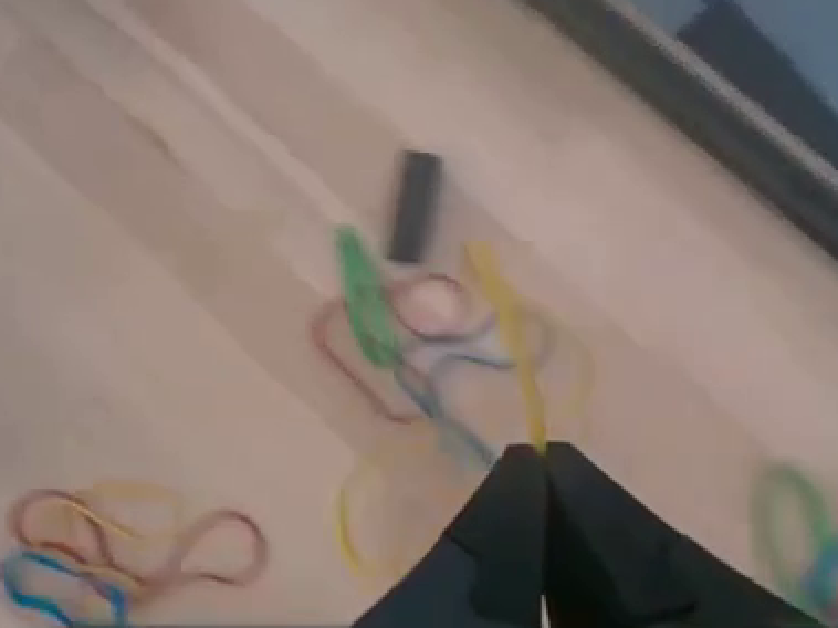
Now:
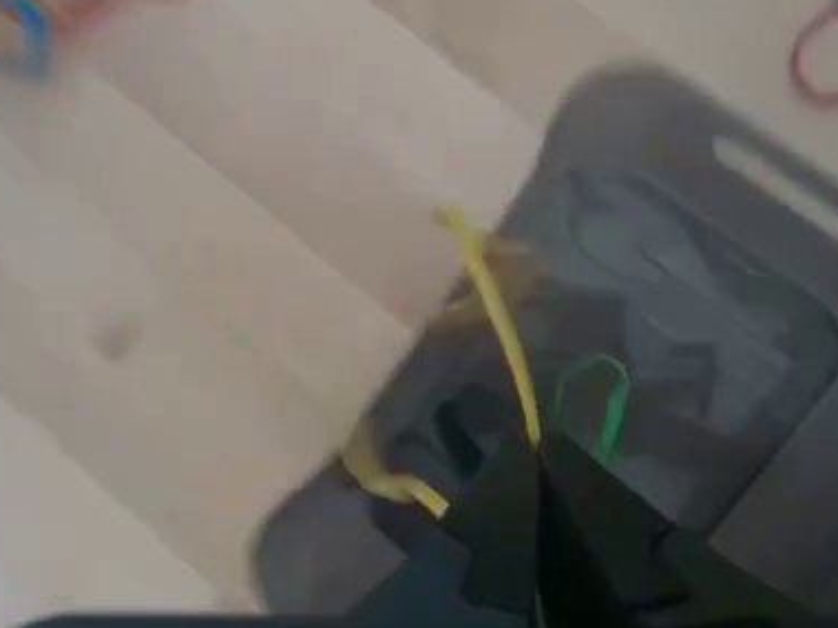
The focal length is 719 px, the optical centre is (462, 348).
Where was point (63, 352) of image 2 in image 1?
out of view
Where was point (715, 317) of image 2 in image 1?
out of view
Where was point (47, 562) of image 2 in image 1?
out of view
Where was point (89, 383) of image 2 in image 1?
out of view
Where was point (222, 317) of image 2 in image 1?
out of view
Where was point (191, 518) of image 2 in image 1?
out of view
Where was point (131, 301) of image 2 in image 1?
out of view
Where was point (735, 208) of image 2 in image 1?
out of view
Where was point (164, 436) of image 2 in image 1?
out of view
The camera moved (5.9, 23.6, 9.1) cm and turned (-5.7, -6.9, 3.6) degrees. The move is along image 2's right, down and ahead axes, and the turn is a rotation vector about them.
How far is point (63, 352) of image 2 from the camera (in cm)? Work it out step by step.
Same point in image 1: out of view, so can't triangulate
Estimated depth ≈ 31.8 cm
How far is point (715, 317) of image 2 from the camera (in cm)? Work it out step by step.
Same point in image 1: out of view, so can't triangulate
Estimated depth ≈ 26.8 cm
